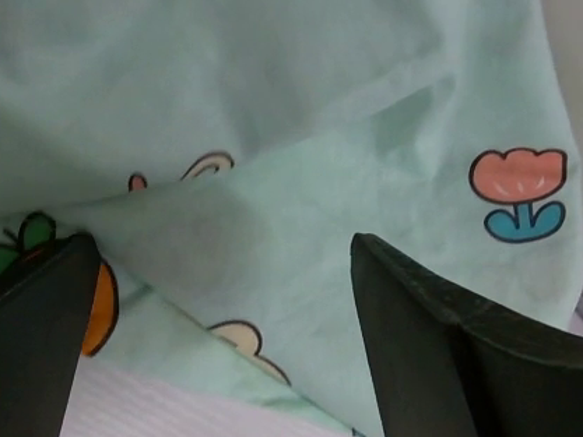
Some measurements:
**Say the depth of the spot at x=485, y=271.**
8.3 in.

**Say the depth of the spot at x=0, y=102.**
4.4 in.

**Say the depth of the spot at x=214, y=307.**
6.8 in.

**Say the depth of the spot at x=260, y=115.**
5.5 in.

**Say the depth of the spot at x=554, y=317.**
8.6 in.

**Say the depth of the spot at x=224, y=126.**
5.4 in.

